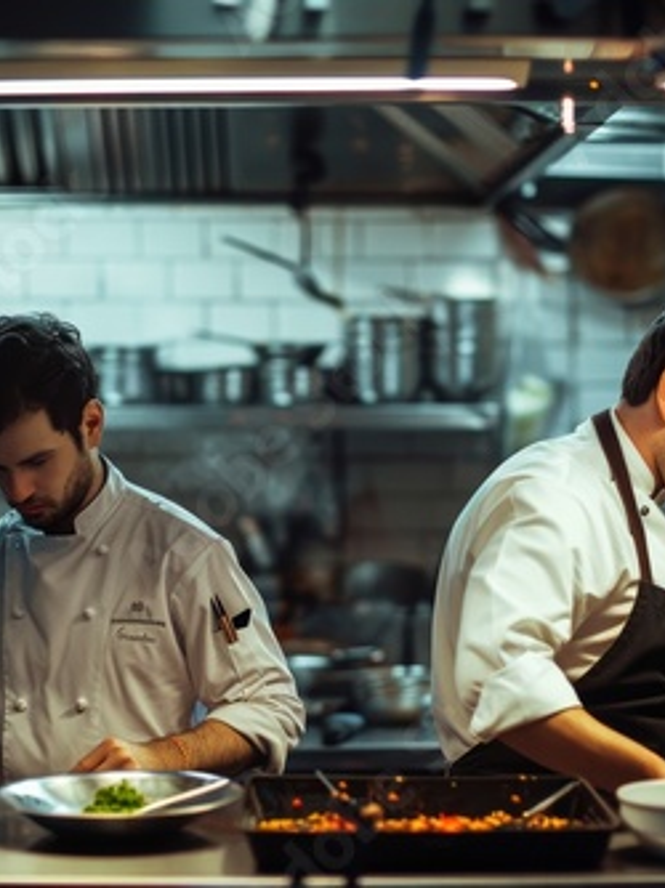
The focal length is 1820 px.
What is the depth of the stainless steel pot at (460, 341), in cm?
621.5
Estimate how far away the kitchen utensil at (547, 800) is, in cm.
296.9
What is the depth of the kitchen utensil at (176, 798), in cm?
302.7
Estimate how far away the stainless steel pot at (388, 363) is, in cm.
618.0
